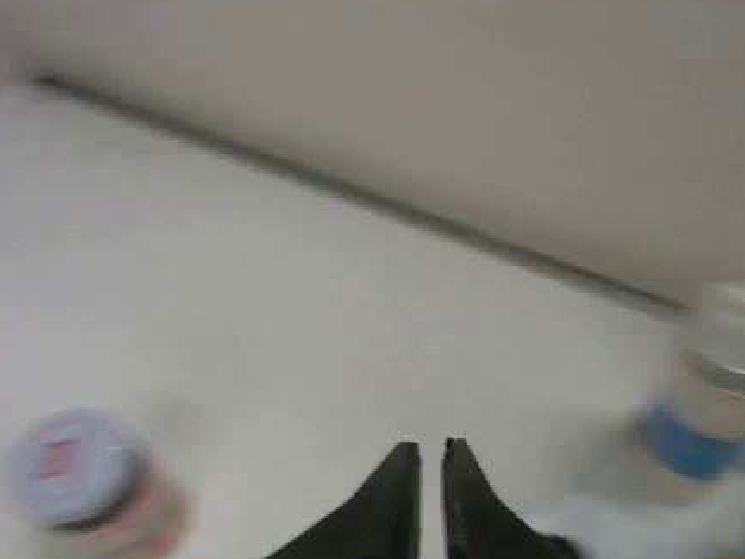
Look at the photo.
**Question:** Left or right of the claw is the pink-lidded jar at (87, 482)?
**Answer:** left

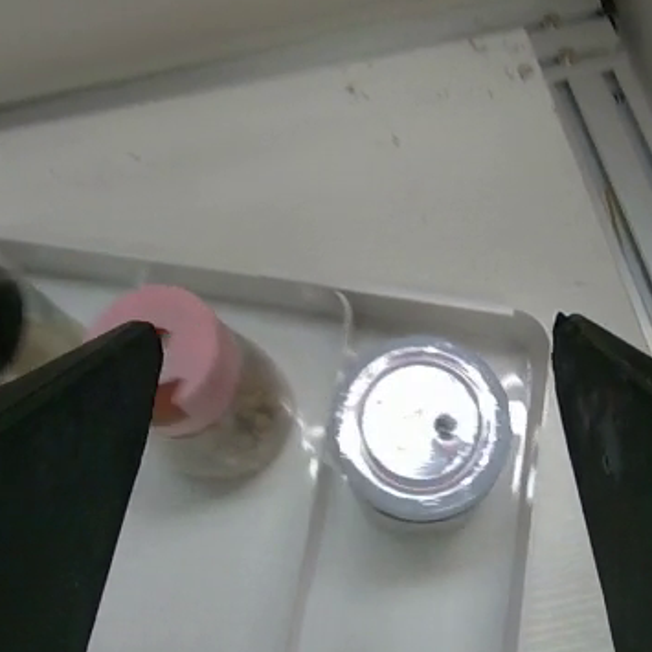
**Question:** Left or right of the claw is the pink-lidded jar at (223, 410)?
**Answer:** left

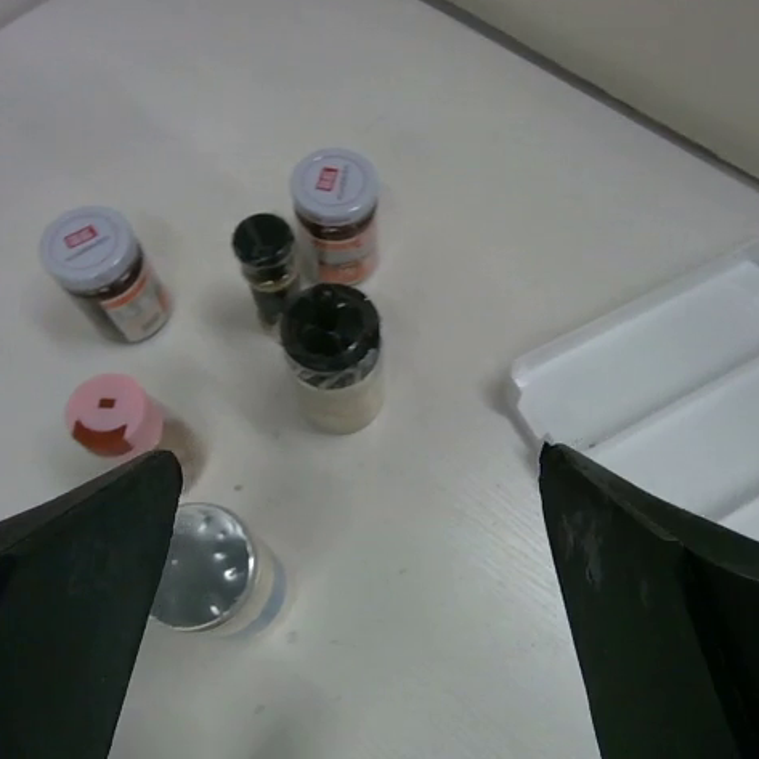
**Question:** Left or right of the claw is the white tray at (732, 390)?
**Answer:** right

